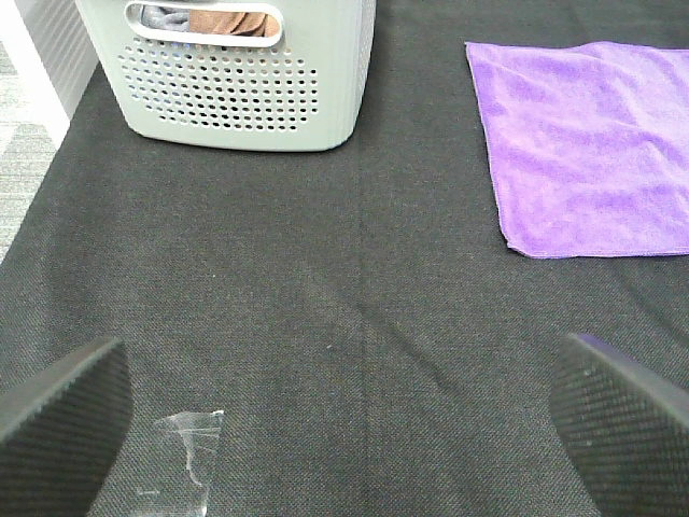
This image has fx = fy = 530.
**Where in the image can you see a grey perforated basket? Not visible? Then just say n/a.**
[247, 86]

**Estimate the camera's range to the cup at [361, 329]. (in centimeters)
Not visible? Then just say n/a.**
n/a

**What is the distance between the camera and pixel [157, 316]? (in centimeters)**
Approx. 40 centimeters

